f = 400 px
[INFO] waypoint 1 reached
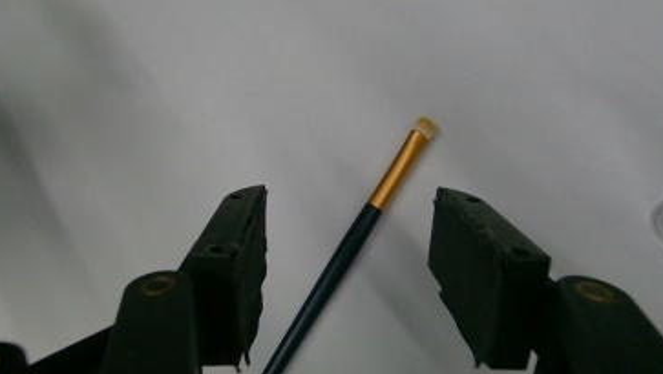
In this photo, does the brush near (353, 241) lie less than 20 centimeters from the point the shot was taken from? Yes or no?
yes

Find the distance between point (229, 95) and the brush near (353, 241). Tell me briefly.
Roughly 9.6 centimeters.

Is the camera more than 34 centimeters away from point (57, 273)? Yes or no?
no

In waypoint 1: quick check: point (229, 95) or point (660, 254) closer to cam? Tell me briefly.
That's point (660, 254).

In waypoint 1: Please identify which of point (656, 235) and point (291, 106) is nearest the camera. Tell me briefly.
The closer one is point (656, 235).

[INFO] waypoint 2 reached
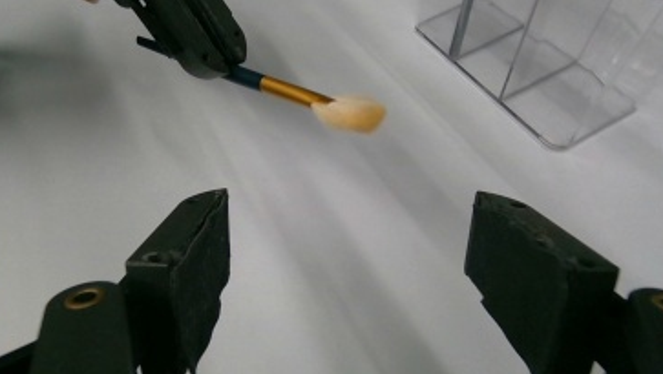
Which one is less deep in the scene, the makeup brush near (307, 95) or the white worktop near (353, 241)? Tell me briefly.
That's the makeup brush.

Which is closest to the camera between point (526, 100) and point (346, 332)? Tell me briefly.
Point (346, 332) is in front.

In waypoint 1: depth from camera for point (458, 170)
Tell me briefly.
16.8 centimeters from the camera.

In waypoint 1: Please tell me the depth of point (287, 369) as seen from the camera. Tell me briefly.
About 15.5 centimeters.

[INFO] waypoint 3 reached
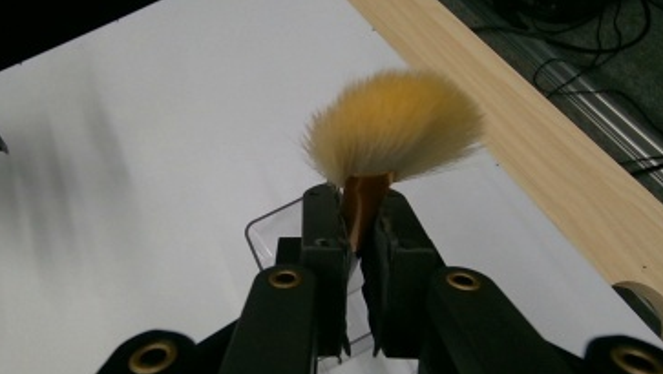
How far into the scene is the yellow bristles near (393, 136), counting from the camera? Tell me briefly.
Its depth is about 8.2 centimeters.

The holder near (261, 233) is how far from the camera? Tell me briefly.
23.9 centimeters.

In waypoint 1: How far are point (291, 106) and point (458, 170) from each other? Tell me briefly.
8.1 centimeters or so.

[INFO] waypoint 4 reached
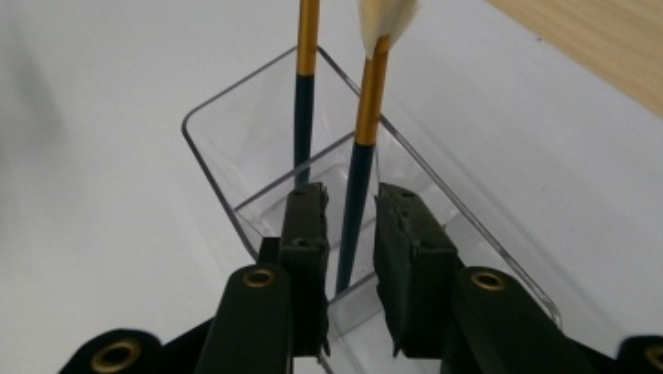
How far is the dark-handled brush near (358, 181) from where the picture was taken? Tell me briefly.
Looks like 13.7 centimeters.

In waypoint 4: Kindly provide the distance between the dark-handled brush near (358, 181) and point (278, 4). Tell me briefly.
They're about 23.3 centimeters apart.

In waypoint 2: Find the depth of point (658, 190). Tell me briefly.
Estimated at 19.3 centimeters.

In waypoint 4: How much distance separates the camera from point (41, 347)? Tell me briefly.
Estimated at 22.6 centimeters.

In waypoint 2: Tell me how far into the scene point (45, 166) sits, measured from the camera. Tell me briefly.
Looks like 23.8 centimeters.

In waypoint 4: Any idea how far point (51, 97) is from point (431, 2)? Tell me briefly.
roughly 30.7 centimeters

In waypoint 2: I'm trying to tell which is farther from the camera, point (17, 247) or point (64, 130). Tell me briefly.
I'd go with point (64, 130).

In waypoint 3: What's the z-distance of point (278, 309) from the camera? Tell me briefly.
Roughly 6.4 centimeters from the viewpoint.

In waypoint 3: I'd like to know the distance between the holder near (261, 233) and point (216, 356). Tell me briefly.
About 17.8 centimeters.

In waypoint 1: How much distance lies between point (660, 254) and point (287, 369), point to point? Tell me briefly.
They're about 14.3 centimeters apart.

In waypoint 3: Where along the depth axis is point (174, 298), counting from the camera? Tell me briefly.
It's 32.2 centimeters away.

